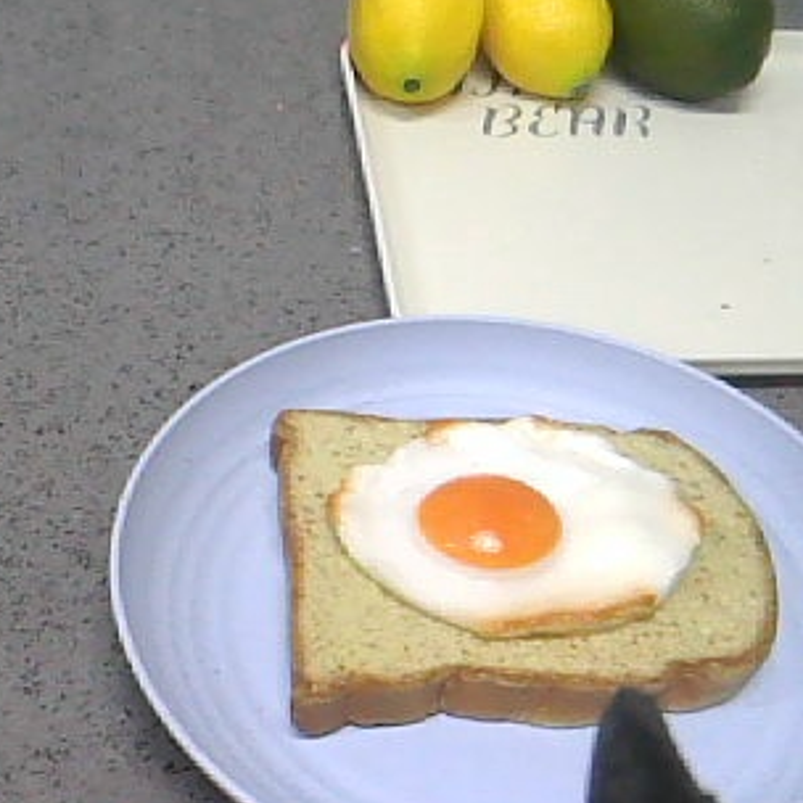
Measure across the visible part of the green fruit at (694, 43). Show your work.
Physical size ≈ 6.8 cm
Endpoints: (614, 43), (769, 43)
Apparent size = 769 - 614 = 155 px
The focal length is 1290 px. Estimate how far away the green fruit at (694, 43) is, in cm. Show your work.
Distance from the camera = focal length * physical size / apparent size = 1290 * 6.8 / 155 = 56.6 cm
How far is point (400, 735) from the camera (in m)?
0.35
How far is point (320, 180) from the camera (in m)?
0.56
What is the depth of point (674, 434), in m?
0.41
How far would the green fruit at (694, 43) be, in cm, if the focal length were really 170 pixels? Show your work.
Distance from the camera = focal length * physical size / apparent size = 170 * 6.8 / 155 = 7.5 cm
